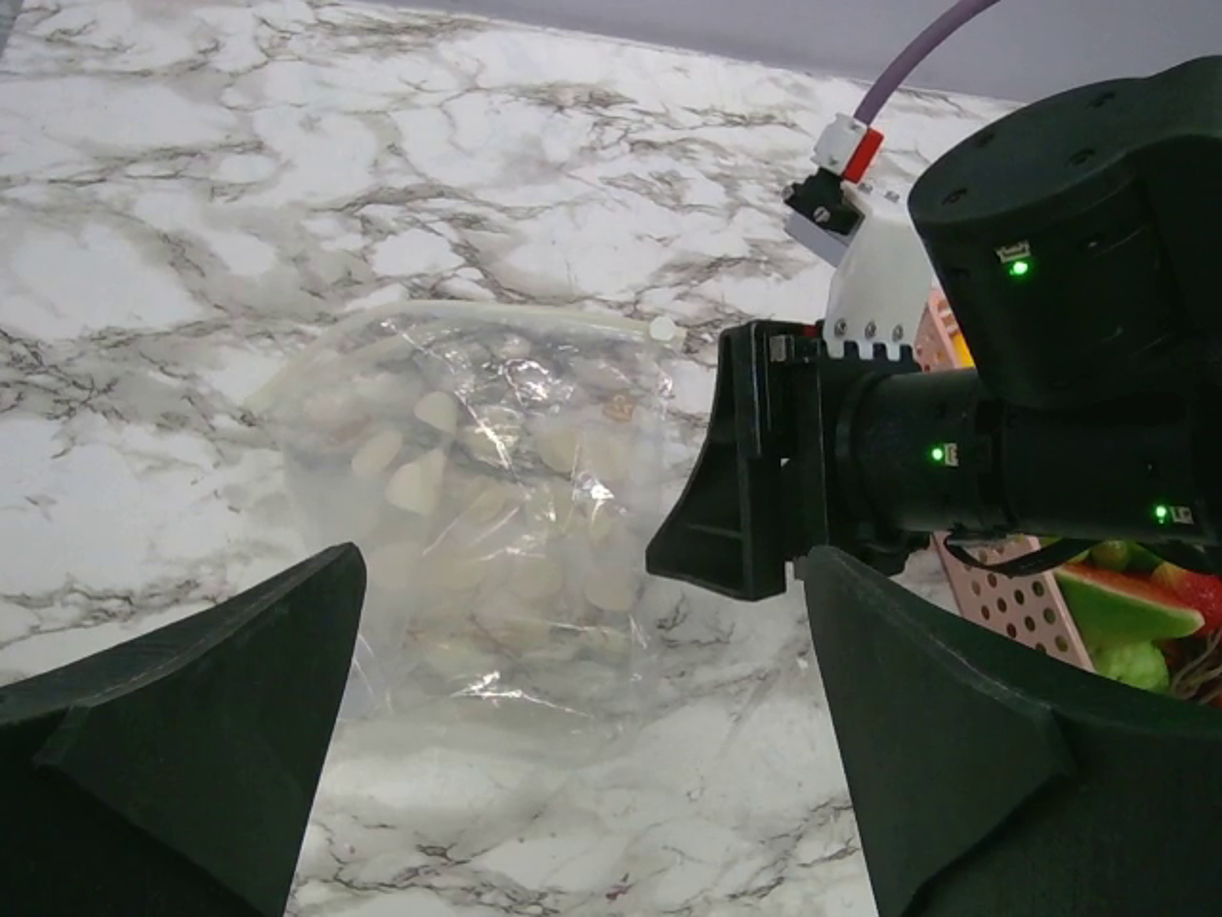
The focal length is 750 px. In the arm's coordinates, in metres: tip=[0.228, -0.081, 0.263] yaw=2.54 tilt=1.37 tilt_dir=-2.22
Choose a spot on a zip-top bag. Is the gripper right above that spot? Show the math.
Zip-top bag: pixel (480, 516)
Going straight down, the gripper lands at: (486, 745)
Offset right in the picture: about -0.012 m
Offset up in the picture: about 0.122 m
Picture right, in the arm's axes = (cos(yaw), sin(yaw)) = (cos(2.54), sin(2.54)) = (-0.824, 0.566)
Picture up, in the arm's axes = (-sin(yaw), cos(yaw)) = (-0.566, -0.824)
Move = offset right * picture right + offset up * picture up = -0.012 * (-0.824, 0.566) + 0.122 * (-0.566, -0.824) = (-0.059, -0.107) m
Target = tip + move = (0.228, -0.081) + (-0.059, -0.107) = (0.169, -0.188) m
Length of the move = sqrt((-0.059)^2 + (-0.107)^2) = 0.122 m
Lined up (within 0.02 m)? 0.122 >= 0.02, so no
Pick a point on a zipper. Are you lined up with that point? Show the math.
Zipper: pixel (537, 321)
Going straight down, the gripper lands at: (486, 745)
Offset right in the picture: about 0.013 m
Offset up in the picture: about 0.261 m
Picture right, in the arm's axes = (cos(yaw), sin(yaw)) = (cos(2.54), sin(2.54)) = (-0.824, 0.566)
Picture up, in the arm's axes = (-sin(yaw), cos(yaw)) = (-0.566, -0.824)
Move = offset right * picture right + offset up * picture up = 0.013 * (-0.824, 0.566) + 0.261 * (-0.566, -0.824) = (-0.158, -0.208) m
Target = tip + move = (0.228, -0.081) + (-0.158, -0.208) = (0.070, -0.289) m
Length of the move = sqrt((-0.158)^2 + (-0.208)^2) = 0.261 m
Lined up (within 0.02 m)? 0.261 >= 0.02, so no
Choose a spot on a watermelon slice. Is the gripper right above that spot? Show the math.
Watermelon slice: pixel (1127, 604)
Going straight down, the gripper lands at: (486, 745)
Offset right in the picture: about 0.294 m
Offset up in the picture: about 0.056 m
Picture right, in the arm's axes = (cos(yaw), sin(yaw)) = (cos(2.54), sin(2.54)) = (-0.824, 0.566)
Picture up, in the arm's axes = (-sin(yaw), cos(yaw)) = (-0.566, -0.824)
Move = offset right * picture right + offset up * picture up = 0.294 * (-0.824, 0.566) + 0.056 * (-0.566, -0.824) = (-0.274, 0.120) m
Target = tip + move = (0.228, -0.081) + (-0.274, 0.120) = (-0.046, 0.039) m
Length of the move = sqrt((-0.274)^2 + 0.120^2) = 0.299 m
Lined up (within 0.02 m)? 0.299 >= 0.02, so no
